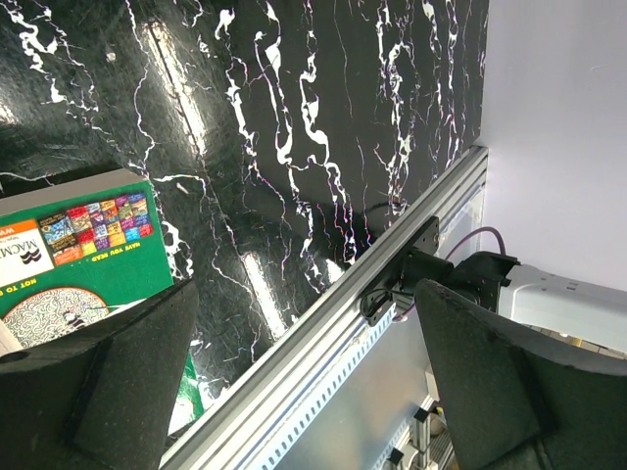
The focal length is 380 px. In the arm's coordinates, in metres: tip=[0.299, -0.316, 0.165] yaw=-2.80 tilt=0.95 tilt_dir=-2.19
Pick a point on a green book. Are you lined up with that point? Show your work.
Green book: pixel (83, 257)
Where the gripper would land if lowered vertically: (153, 217)
Error right in the picture: about -0.039 m
Error up in the picture: about -0.014 m
Picture right, in the arm's axes = (cos(yaw), sin(yaw)) = (cos(-2.80), sin(-2.80)) = (-0.942, -0.335)
Picture up, in the arm's axes = (-sin(yaw), cos(yaw)) = (0.335, -0.942)
Move = error right * picture right + error up * picture up = -0.039 * (-0.942, -0.335) + (-0.014) * (0.335, -0.942) = (0.032, 0.026) m
Goal = tip + move = (0.299, -0.316) + (0.032, 0.026) = (0.331, -0.290) m
Distance to move = sqrt(0.032^2 + 0.026^2) = 0.041 m
Lined up (within 0.02 m)? 0.041 >= 0.02, so no
